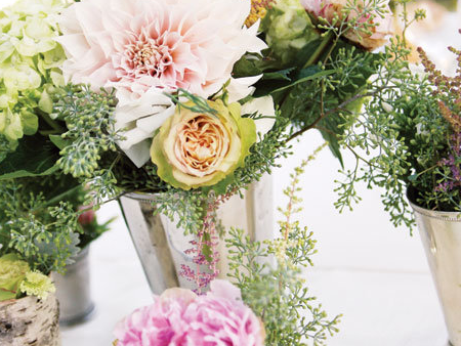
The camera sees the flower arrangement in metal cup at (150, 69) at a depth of 76.7 centimeters.
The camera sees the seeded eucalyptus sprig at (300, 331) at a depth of 77.6 centimeters.
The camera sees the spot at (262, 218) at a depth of 89.2 centimeters.
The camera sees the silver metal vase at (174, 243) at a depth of 87.2 centimeters.
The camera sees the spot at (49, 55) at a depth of 83.1 centimeters.
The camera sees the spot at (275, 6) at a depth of 83.8 centimeters.
